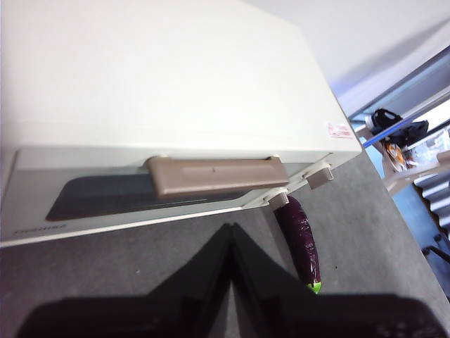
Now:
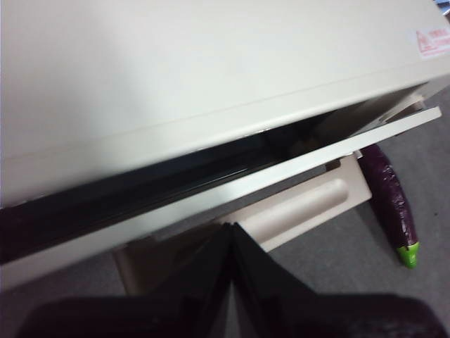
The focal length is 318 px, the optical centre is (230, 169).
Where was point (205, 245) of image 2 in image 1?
on the gripper
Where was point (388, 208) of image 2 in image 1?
[302, 252]
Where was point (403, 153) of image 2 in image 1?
[317, 217]
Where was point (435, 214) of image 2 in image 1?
[335, 267]
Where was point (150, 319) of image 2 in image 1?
on the gripper
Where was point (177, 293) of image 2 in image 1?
on the gripper
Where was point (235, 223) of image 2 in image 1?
on the gripper
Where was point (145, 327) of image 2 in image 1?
on the gripper
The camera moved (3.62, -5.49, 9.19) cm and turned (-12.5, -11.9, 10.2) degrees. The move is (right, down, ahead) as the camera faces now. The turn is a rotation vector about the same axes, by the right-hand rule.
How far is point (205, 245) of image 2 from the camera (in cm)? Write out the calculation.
In image 1: it moves with the camera, so can't triangulate
Estimated depth ≈ 10.9 cm
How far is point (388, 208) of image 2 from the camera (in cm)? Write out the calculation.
In image 1: (302, 252)
Lens distortion: small
Without the rotation = (302, 252) rotated by (12.5, 11.9, -10.2) degrees = (381, 164)
Parallax in y = 164 − 208 = -44 px
Pixels from centre = 164 − 169 = -5 px
Depth = (focal length × move down − pixels from centre × move ahead) / parallax = (318 × (-5.49) − (-5) × 9.19) / (-44) = (-1745.82 − (-45.95)) / (-44) = -1699.87 / (-44) = 38.6 cm
